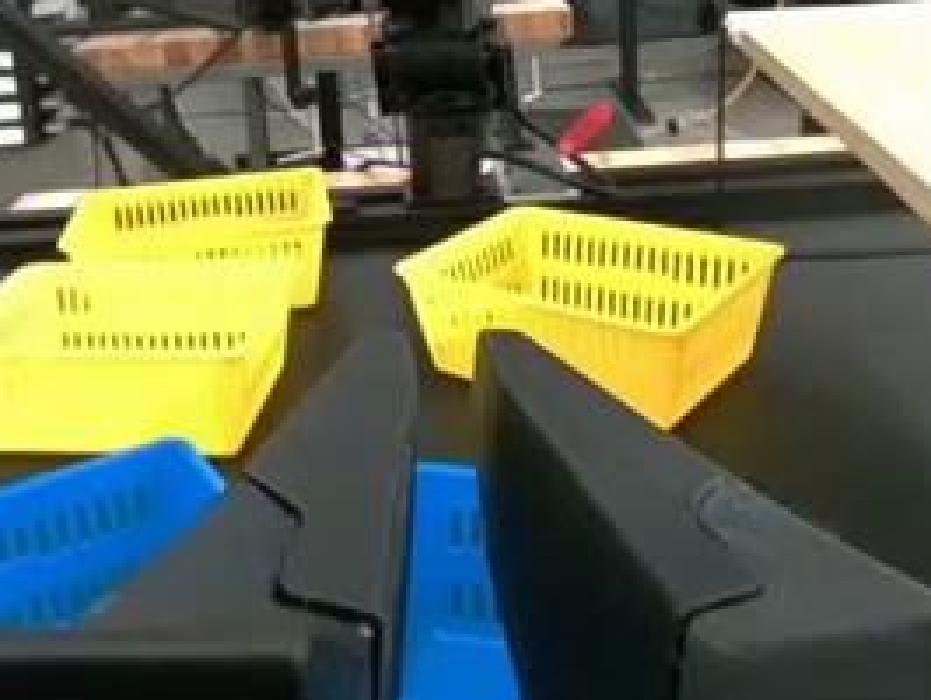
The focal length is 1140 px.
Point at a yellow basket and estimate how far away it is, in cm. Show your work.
Location: (663, 288)
Opposite edges: (408, 287), (754, 339)
Size in the image = √((754 − 408)² + (339 − 287)²) = 350 px
Physical size ≈ 16.2 cm
Depth = focal length × physical size ÷ size in the image = 1140 × 16.2 ÷ 350 = 52.8 cm
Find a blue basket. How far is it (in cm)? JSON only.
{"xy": [8, 558], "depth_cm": 37.1}
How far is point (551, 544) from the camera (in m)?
0.082
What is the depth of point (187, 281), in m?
0.606
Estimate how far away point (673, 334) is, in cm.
46.7
